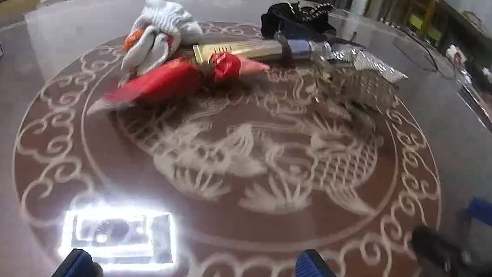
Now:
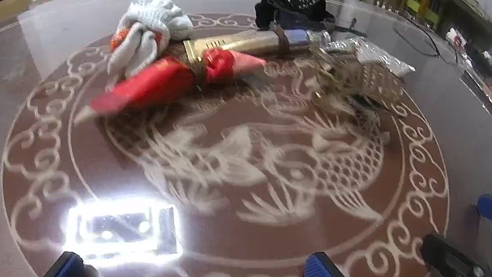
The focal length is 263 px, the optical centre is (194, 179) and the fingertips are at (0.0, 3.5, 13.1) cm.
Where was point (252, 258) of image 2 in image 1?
[252, 241]
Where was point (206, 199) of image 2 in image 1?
[211, 188]
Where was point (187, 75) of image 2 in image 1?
[196, 76]
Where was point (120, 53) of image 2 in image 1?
[134, 52]
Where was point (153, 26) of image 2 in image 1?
[166, 29]
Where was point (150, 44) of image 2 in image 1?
[162, 46]
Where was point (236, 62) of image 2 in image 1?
[242, 66]
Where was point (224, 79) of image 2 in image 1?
[230, 82]
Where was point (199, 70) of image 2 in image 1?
[207, 72]
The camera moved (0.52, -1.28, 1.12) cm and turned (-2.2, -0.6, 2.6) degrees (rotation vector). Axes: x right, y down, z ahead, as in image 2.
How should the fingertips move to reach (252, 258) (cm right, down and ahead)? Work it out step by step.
In image 1: (252, 241)
Lens distortion: small
Without the rotation = (252, 241) rotated by (2.2, 0.6, -2.6) degrees = (257, 228)
Disparity in y = 228 - 258 = -30 px
Pixels from centre = 228 - 179 = 49 px
Depth = (focal length × move down - pixels from centre × move ahead) / disparity = (263 × (-1.28) - 49 × 1.12) / (-30) = (-336.64 - 54.88) / (-30) = -391.52 / (-30) = 13.1 cm
Right of the camera ≈ 3.0 cm
Down from the camera ≈ 4.1 cm
From the fingertips = (right, down, depth) - fingertips = (3.0, 4.1, 13.1) - (0.0, 3.5, 13.1) = (3.0, 0.6, 0.0) cm
Between the fingers? maybe
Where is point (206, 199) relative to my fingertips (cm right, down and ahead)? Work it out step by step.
In image 1: (211, 188)
Lens distortion: small
Without the rotation = (211, 188) rotated by (2.2, 0.6, -2.6) degrees = (214, 177)
Disparity in y = 177 - 199 = -22 px
Pixels from centre = 177 - 179 = -2 px
Depth = (focal length × move down - pixels from centre × move ahead) / disparity = (263 × (-1.28) - (-2) × 1.12) / (-22) = (-336.64 - (-2.24)) / (-22) = -334.4 / (-22) = 15.2 cm
Right of the camera = (x - centre x) × depth / focal length = (206 - 194) × 15.2 / 263 = 0.7 cm
Down from the camera = (y - centre y) × depth / focal length = (199 - 179) × 15.2 / 263 = 1.2 cm
From the fingertips = (right, down, depth) - fingertips = (0.7, 1.2, 15.2) - (0.0, 3.5, 13.1) = (0.7, -2.3, 2.1) cm
Between the fingers? no
